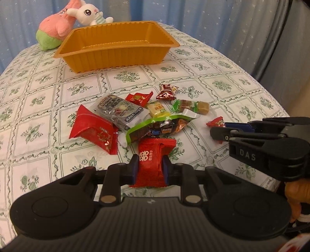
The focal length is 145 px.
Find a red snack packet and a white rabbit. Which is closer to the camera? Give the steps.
Red snack packet: pixel (153, 162), depth ≈ 13.7 cm
White rabbit: pixel (89, 13), depth ≈ 38.2 cm
Compare the depths: 13.7 < 38.2
Closer: red snack packet
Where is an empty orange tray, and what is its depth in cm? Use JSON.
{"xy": [118, 46], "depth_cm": 24.7}
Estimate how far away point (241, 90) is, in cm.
29.7
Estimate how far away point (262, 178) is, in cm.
16.2
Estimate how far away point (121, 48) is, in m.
0.26
